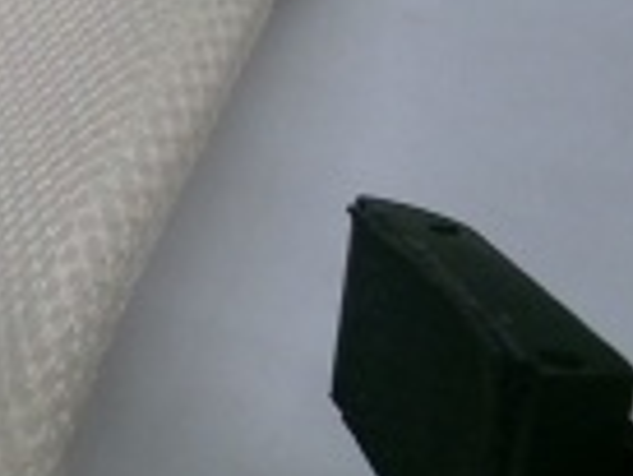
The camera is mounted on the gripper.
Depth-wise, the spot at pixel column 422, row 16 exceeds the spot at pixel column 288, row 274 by 49 mm.
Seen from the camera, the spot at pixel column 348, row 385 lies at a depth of 104 mm.
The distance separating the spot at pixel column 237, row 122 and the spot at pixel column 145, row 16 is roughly 34 mm.
